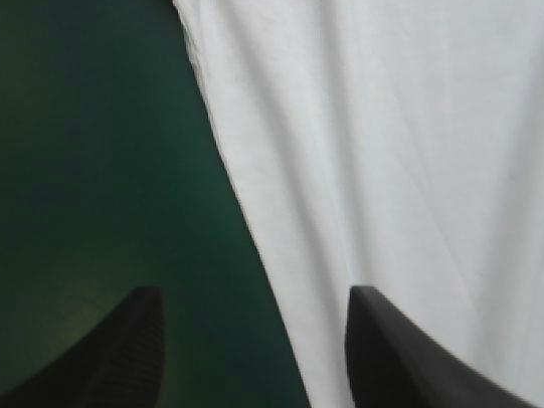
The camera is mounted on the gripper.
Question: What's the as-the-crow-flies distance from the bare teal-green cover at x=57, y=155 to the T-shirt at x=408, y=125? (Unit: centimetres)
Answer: 20.9 cm.

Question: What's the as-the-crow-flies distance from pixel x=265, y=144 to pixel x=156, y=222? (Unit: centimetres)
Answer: 8.0 cm.

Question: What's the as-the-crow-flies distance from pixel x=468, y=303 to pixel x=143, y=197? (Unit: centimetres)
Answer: 19.3 cm.

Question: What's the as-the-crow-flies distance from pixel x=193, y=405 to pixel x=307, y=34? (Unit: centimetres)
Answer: 22.6 cm.

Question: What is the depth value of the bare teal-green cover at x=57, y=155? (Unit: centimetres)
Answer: 29.7 cm.

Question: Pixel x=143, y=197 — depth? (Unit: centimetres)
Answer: 29.4 cm.

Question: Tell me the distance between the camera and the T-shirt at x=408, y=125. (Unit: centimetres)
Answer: 29.1 cm.

